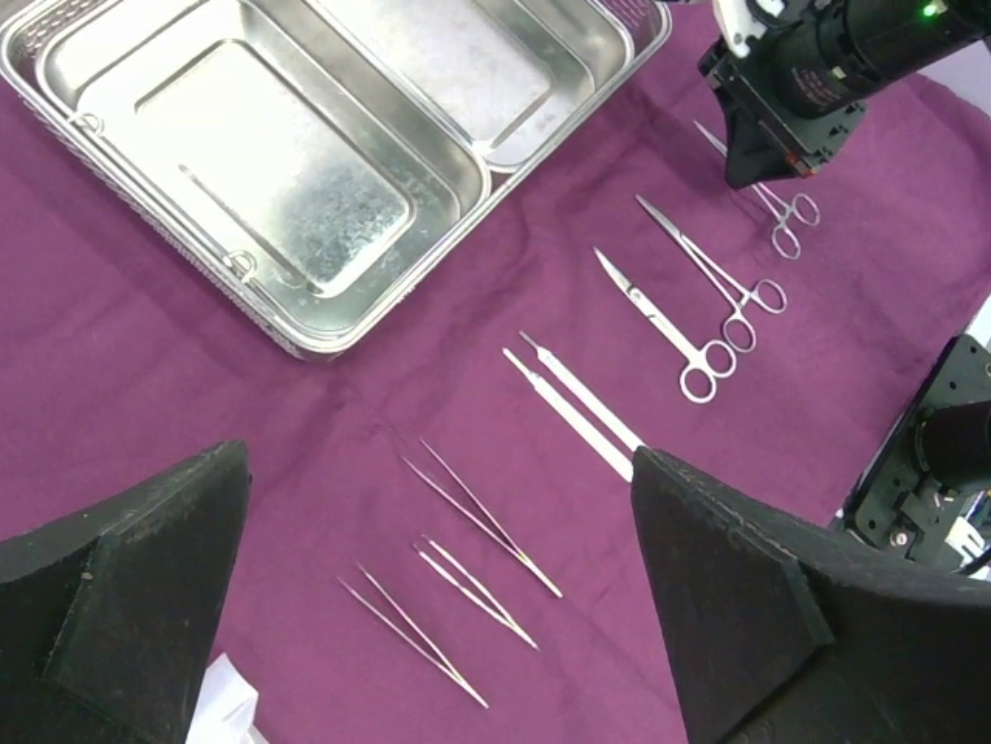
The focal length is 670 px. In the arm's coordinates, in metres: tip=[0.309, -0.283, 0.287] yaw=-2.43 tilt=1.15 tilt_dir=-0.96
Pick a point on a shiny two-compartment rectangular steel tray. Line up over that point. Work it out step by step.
Shiny two-compartment rectangular steel tray: pixel (315, 132)
Going straight down, the gripper lands at: (348, 520)
Offset right in the image ≈ -0.033 m
Offset up in the image ≈ 0.249 m
Image right, in the arm's axes = (cos(yaw), sin(yaw)) = (cos(-2.43), sin(-2.43)) = (-0.757, -0.653)
Image up, in the arm's axes = (-sin(yaw), cos(yaw)) = (0.653, -0.757)
Move = offset right × image right + offset up × image up = -0.033 × (-0.757, -0.653) + 0.249 × (0.653, -0.757) = (0.188, -0.167) m
New position = tip + move = (0.309, -0.283) + (0.188, -0.167) = (0.497, -0.450) m
Length of the move = √(0.188² + (-0.167)²) = 0.251 m
Lined up already (within 0.02 m)? 0.251 ≥ 0.02, so no
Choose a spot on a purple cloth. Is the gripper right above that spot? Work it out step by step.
Purple cloth: pixel (27, 360)
Going straight down, the gripper lands at: (348, 520)
Offset right in the image ≈ -0.186 m
Offset up in the image ≈ 0.086 m
Image right, in the arm's axes = (cos(yaw), sin(yaw)) = (cos(-2.43), sin(-2.43)) = (-0.757, -0.653)
Image up, in the arm's axes = (-sin(yaw), cos(yaw)) = (0.653, -0.757)
Move = offset right × image right + offset up × image up = -0.186 × (-0.757, -0.653) + 0.086 × (0.653, -0.757) = (0.197, 0.056) m
New position = tip + move = (0.309, -0.283) + (0.197, 0.056) = (0.506, -0.227) m
Length of the move = √(0.197² + 0.056²) = 0.205 m
Lined up (within 0.02 m)? 0.205 ≥ 0.02, so no
